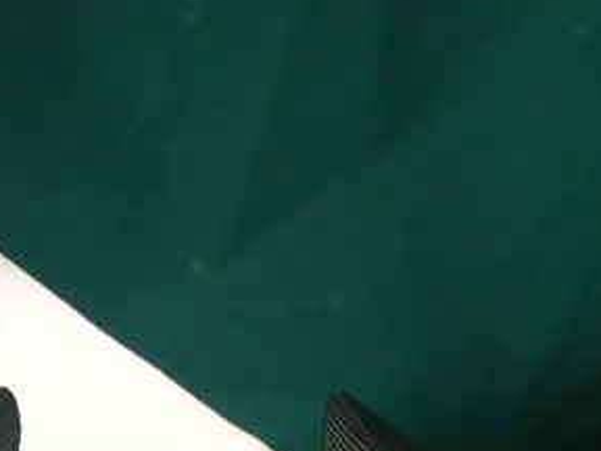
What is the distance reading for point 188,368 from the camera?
21.7 centimetres

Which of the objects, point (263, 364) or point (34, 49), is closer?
point (34, 49)

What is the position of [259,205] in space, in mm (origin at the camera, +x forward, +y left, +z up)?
(200, 10, 5)

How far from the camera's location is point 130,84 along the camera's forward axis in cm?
18.2

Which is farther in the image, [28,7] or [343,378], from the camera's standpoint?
[343,378]

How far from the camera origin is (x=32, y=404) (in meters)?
0.21

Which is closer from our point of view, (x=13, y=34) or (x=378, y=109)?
(x=13, y=34)

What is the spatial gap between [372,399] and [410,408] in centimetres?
1.2

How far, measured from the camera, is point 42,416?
0.22m

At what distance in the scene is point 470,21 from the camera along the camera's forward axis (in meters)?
0.19

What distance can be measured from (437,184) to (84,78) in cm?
8.8

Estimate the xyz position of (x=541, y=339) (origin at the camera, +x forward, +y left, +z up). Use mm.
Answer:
(231, -65, -31)

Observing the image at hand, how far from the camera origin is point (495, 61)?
0.640 ft

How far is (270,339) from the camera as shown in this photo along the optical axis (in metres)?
0.22

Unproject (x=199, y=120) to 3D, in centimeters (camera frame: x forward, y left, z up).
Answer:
(18.8, 2.4, 2.4)

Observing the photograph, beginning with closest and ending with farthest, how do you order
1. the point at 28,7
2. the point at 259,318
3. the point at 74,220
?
the point at 28,7 < the point at 74,220 < the point at 259,318

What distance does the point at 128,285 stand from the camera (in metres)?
0.20

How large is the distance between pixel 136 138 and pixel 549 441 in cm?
14.7

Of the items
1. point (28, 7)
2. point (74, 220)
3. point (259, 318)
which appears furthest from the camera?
point (259, 318)

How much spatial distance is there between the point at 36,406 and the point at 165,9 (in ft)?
0.37

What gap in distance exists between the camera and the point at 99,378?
21.5 cm

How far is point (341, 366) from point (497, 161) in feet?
0.22
